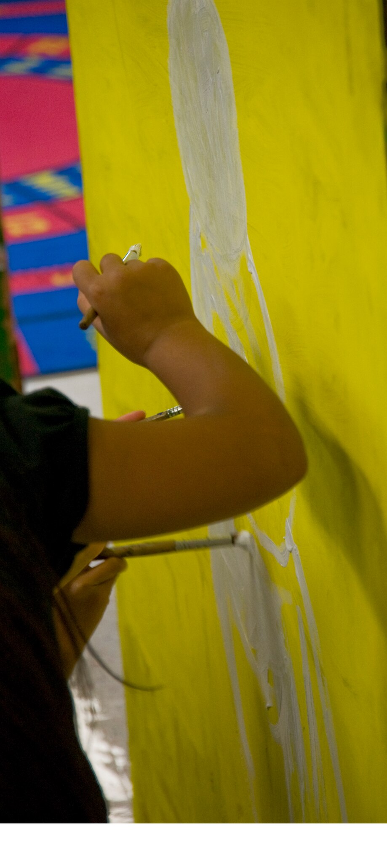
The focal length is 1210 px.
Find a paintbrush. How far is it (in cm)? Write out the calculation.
Pixel: (174, 545)
Edges: (95, 557), (248, 538)
Span in pixels = √((248 − 95)² + (557 − 538)²) = 154 px
Physical span ≈ 14.0 cm
Depth = focal length × physical span ÷ span in pixels = 1210 × 14.0 ÷ 154 = 110.0 cm
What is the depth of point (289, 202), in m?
0.886
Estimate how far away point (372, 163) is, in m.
0.777
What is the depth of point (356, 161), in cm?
79.2
